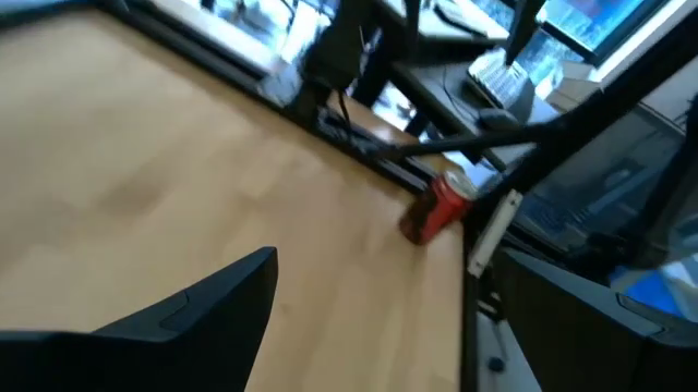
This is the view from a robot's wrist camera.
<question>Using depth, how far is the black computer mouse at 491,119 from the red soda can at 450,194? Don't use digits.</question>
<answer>Sixteen inches.</answer>
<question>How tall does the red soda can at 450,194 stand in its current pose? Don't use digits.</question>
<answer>Five inches.</answer>
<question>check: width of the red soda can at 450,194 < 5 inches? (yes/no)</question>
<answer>Yes.</answer>
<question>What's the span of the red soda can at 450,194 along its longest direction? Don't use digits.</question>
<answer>Five inches.</answer>
